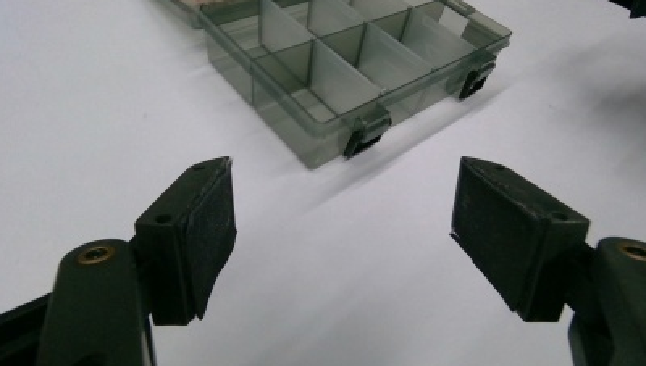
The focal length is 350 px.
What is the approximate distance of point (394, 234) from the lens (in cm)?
19.5

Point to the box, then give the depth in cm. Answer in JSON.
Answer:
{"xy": [360, 57], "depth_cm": 26.8}

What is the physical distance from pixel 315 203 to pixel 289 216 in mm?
17

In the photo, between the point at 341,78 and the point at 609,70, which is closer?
the point at 341,78

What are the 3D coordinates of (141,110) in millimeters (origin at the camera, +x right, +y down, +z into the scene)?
(-116, -46, 223)

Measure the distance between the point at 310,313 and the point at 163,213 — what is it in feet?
0.356

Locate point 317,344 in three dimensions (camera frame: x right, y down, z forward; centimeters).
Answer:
(-0.3, 7.2, 15.5)

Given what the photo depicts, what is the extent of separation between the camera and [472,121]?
0.262 metres

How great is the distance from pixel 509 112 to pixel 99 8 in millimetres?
338

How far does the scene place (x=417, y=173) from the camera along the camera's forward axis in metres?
0.224

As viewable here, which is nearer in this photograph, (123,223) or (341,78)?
(123,223)

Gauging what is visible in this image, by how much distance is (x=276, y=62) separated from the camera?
0.217 metres

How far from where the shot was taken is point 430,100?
0.847 feet

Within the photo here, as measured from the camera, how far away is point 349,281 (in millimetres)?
175

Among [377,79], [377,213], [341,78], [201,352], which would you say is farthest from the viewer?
[377,79]

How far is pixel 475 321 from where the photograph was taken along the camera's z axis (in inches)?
6.75

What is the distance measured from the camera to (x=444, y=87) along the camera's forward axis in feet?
0.845

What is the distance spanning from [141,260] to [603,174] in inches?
11.69
